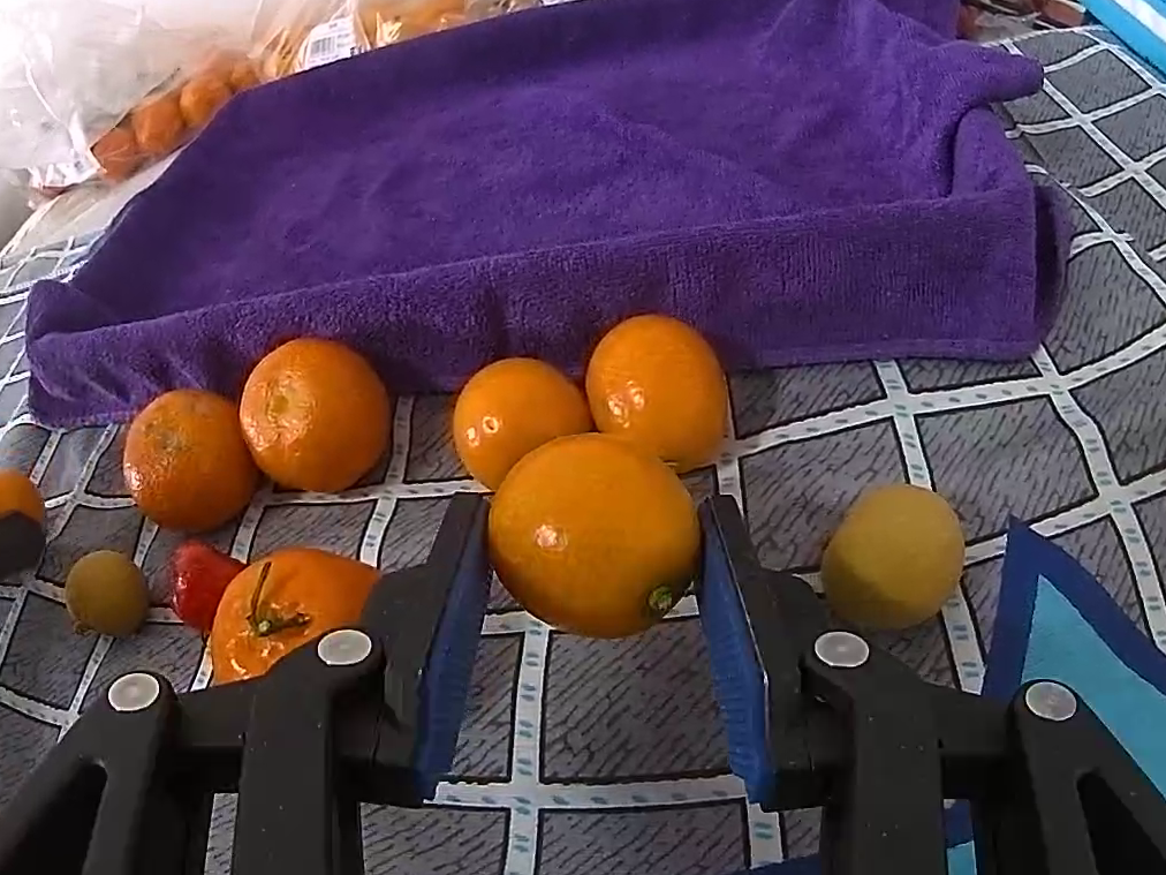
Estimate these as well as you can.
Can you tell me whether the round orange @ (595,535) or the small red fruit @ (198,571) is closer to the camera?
the round orange

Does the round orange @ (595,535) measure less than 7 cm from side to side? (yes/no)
yes

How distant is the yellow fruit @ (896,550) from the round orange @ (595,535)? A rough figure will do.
about 5 cm

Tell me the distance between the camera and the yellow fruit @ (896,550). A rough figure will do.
about 11 cm

